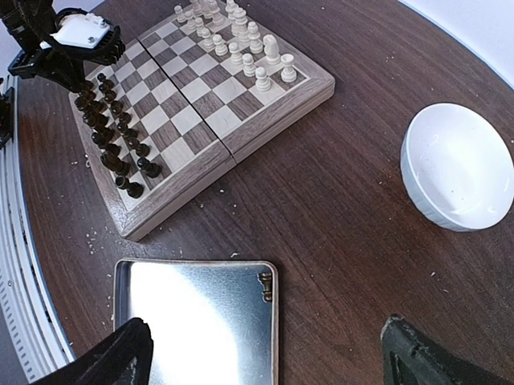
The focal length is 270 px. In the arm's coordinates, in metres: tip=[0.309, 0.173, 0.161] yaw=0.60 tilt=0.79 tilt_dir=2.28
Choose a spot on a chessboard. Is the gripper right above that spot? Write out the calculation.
Chessboard: pixel (201, 114)
Going straight down, the gripper lands at: (284, 310)
Error right in the image: about -0.080 m
Error up in the image: about 0.198 m
Image right, in the arm's axes = (cos(yaw), sin(yaw)) = (cos(0.60), sin(0.60)) = (0.825, 0.565)
Image up, in the arm's axes = (-sin(yaw), cos(yaw)) = (-0.565, 0.825)
Move = error right * image right + error up * image up = -0.080 * (0.825, 0.565) + 0.198 * (-0.565, 0.825) = (-0.178, 0.118) m
Target = tip + move = (0.309, 0.173) + (-0.178, 0.118) = (0.131, 0.291) m
Length of the move = sqrt((-0.178)^2 + 0.118^2) = 0.214 m
Lined up (within 0.02 m)? 0.214 >= 0.02, so no
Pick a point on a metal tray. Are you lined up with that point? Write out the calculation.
Metal tray: pixel (210, 312)
Going straight down, the gripper lands at: (284, 310)
Error right in the image: about -0.069 m
Error up in the image: about -0.004 m
Image right, in the arm's axes = (cos(yaw), sin(yaw)) = (cos(0.60), sin(0.60)) = (0.825, 0.565)
Image up, in the arm's axes = (-sin(yaw), cos(yaw)) = (-0.565, 0.825)
Move = error right * image right + error up * image up = -0.069 * (0.825, 0.565) + (-0.004) * (-0.565, 0.825) = (-0.055, -0.042) m
Target = tip + move = (0.309, 0.173) + (-0.055, -0.042) = (0.254, 0.131) m
Length of the move = sqrt((-0.055)^2 + (-0.042)^2) = 0.069 m
Lined up (within 0.02 m)? 0.069 >= 0.02, so no
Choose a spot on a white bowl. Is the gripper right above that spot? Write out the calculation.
White bowl: pixel (458, 168)
Going straight down, the gripper lands at: (284, 310)
Error right in the image: about 0.185 m
Error up in the image: about 0.118 m
Image right, in the arm's axes = (cos(yaw), sin(yaw)) = (cos(0.60), sin(0.60)) = (0.825, 0.565)
Image up, in the arm's axes = (-sin(yaw), cos(yaw)) = (-0.565, 0.825)
Move = error right * image right + error up * image up = 0.185 * (0.825, 0.565) + 0.118 * (-0.565, 0.825) = (0.086, 0.202) m
Target = tip + move = (0.309, 0.173) + (0.086, 0.202) = (0.395, 0.375) m
Length of the move = sqrt(0.086^2 + 0.202^2) = 0.220 m
Lined up (within 0.02 m)? 0.220 >= 0.02, so no
